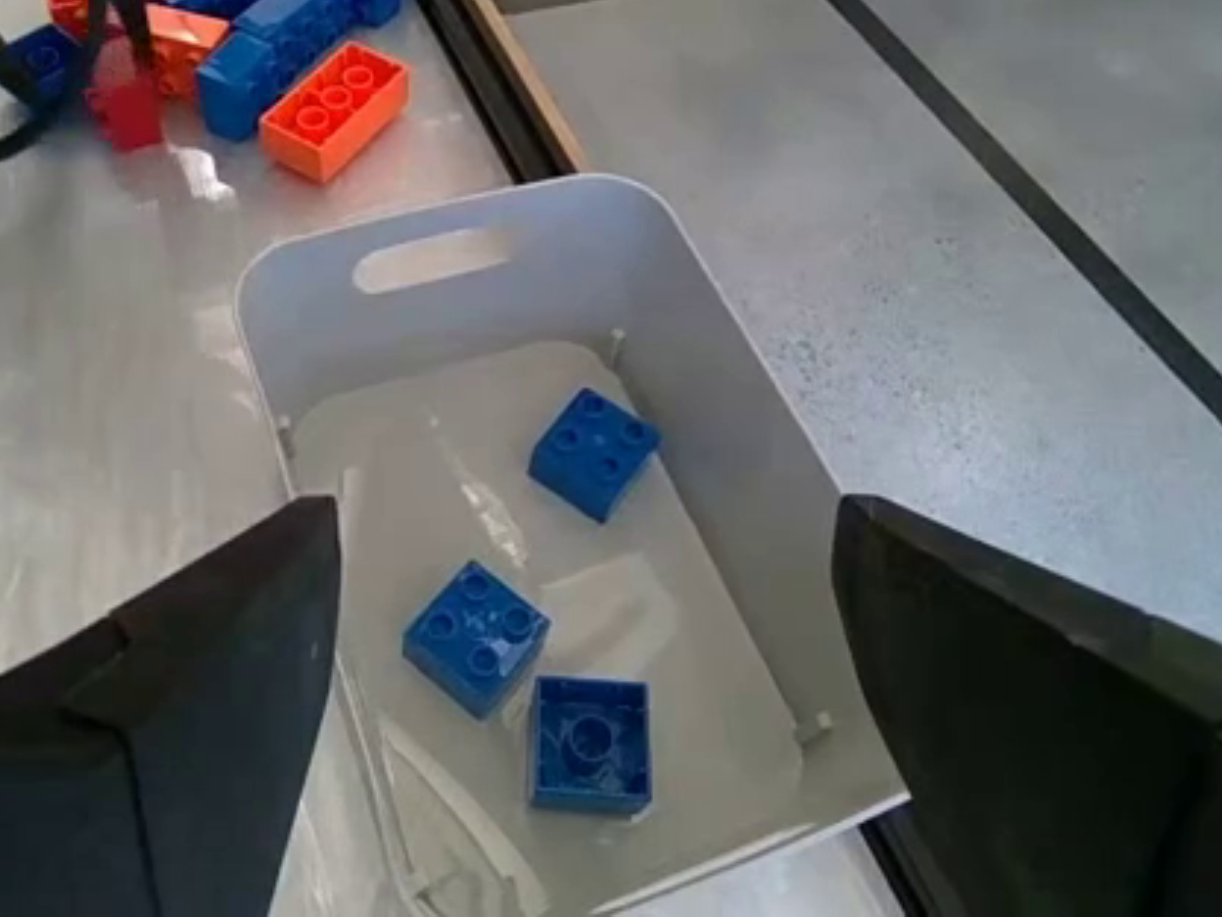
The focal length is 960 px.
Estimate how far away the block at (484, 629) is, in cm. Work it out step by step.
Physical span ≈ 3.4 cm
Opposite edges: (439, 682), (516, 594)
Span in pixels = sqrt((516 - 439)^2 + (682 - 594)^2) = 117 px
Depth = focal length * physical span / span in pixels = 960 * 3.4 / 117 = 27.9 cm
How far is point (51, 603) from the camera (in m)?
0.299
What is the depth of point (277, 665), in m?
0.084
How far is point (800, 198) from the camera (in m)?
1.572
